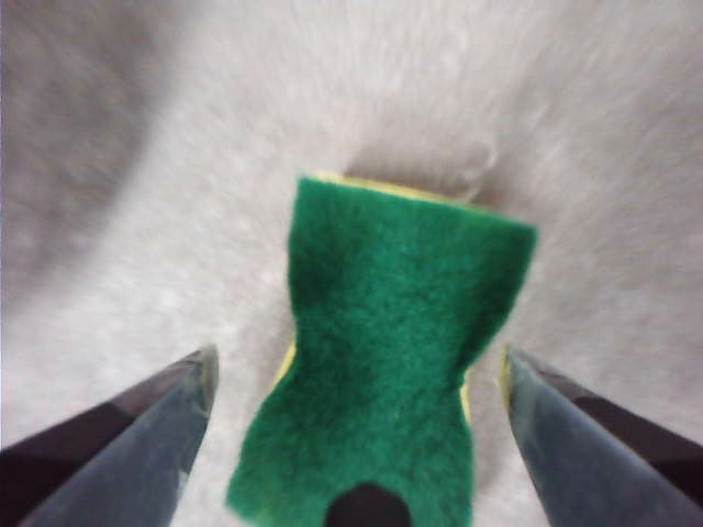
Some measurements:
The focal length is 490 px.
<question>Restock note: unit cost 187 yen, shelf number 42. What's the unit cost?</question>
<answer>The unit cost is 187 yen.</answer>
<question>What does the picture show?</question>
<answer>A green scouring sponge with a yellow underside lies on a grey surface between two dark gripper fingers.</answer>
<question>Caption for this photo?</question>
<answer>Sponge between gripper fingers</answer>
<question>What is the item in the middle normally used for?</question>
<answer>Scrubbing dishes and surfaces</answer>
